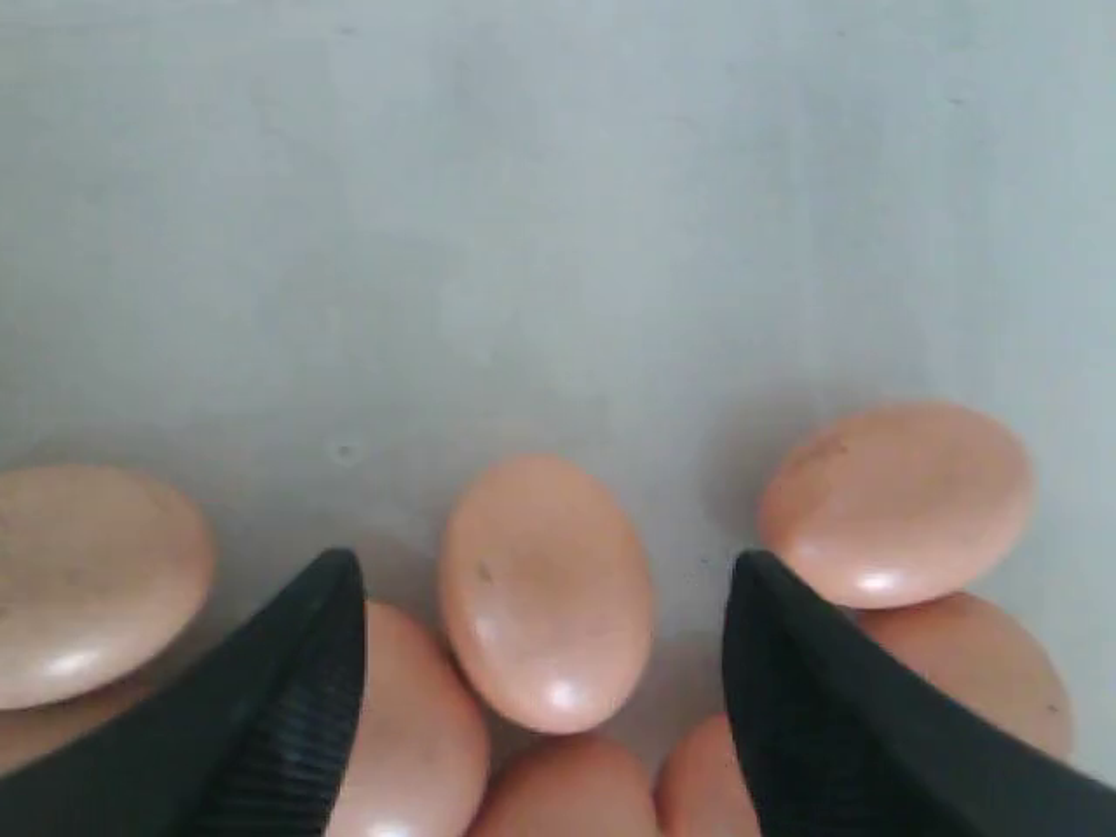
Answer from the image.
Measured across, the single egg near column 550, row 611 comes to 4 cm.
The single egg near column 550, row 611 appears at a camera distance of 16 cm.
